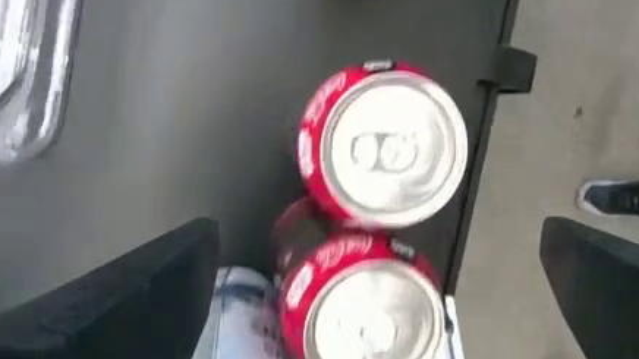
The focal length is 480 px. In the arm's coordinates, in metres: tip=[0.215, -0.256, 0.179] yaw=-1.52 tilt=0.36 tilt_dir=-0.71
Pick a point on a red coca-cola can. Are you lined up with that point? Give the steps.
Red coca-cola can: pixel (383, 141)
Spot straight below the gripper: (327, 196)
Offset right in the picture ≈ 0.019 m
Offset up in the picture ≈ 0.020 m
Picture right, in the arm's axes = (cos(yaw), sin(yaw)) = (cos(-1.52), sin(-1.52)) = (0.051, -0.999)
Picture up, in the arm's axes = (-sin(yaw), cos(yaw)) = (0.999, 0.051)
Move = offset right * picture right + offset up * picture up = 0.019 * (0.051, -0.999) + 0.020 * (0.999, 0.051) = (0.021, -0.018) m
Goal = tip + move = (0.215, -0.256) + (0.021, -0.018) = (0.236, -0.274) m
Length of the move = sqrt(0.021^2 + (-0.018)^2) = 0.028 m
Lined up (within 0.02 m)? 0.028 >= 0.02, so no
